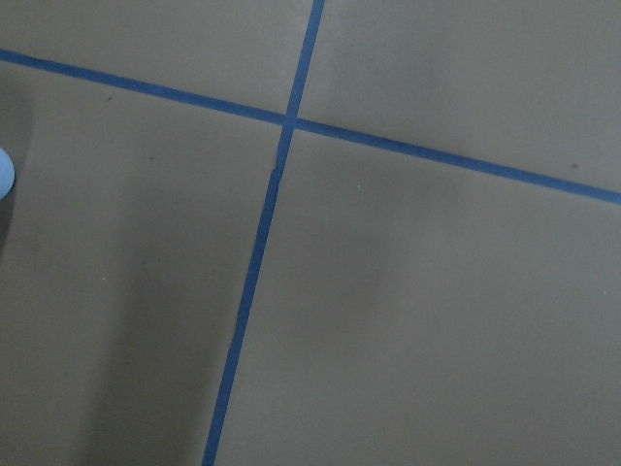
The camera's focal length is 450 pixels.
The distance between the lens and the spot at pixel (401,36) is 16.0 inches.
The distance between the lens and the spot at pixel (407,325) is 15.3 inches.
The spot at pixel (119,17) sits 15.7 inches from the camera.
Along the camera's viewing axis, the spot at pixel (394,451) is 15.0 inches out.
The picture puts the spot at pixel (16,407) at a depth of 14.7 inches.
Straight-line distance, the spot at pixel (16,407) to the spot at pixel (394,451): 12.6 inches.
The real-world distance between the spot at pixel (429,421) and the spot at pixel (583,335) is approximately 6.2 inches.
